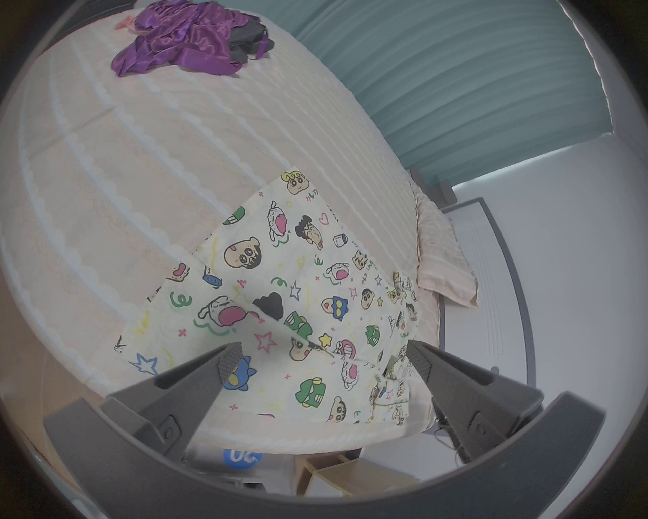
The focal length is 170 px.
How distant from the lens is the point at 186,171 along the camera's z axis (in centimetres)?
16.8

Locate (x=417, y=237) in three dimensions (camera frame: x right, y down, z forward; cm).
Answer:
(44.8, -10.3, 75.9)

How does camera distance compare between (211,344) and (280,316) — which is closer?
(211,344)

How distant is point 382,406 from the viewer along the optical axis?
0.933 feet

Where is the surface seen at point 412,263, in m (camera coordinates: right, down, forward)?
(0.346, 0.016, 0.626)

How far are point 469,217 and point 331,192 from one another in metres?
1.24

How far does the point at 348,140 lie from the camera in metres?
0.52

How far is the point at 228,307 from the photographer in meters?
0.17

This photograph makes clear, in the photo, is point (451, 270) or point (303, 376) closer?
point (303, 376)

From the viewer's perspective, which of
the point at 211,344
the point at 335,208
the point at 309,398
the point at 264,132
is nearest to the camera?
the point at 211,344

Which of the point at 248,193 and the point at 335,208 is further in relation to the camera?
the point at 335,208

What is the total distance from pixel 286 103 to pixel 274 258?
1.311 feet

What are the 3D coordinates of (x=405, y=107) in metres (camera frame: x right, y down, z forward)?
(0.608, -1.123, 0.958)

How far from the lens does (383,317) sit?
38.3 centimetres

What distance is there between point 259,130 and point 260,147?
1.74 inches

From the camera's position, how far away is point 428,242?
72.8cm

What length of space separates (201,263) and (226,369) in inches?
4.95

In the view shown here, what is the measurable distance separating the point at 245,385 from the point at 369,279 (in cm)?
30.5

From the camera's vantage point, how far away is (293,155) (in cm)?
30.8

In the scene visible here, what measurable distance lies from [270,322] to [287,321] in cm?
3.4

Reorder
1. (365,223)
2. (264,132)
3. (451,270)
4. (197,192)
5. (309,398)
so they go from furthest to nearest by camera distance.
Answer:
1. (451,270)
2. (365,223)
3. (264,132)
4. (309,398)
5. (197,192)

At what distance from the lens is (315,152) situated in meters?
0.36

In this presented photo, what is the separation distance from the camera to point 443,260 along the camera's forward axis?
2.237ft
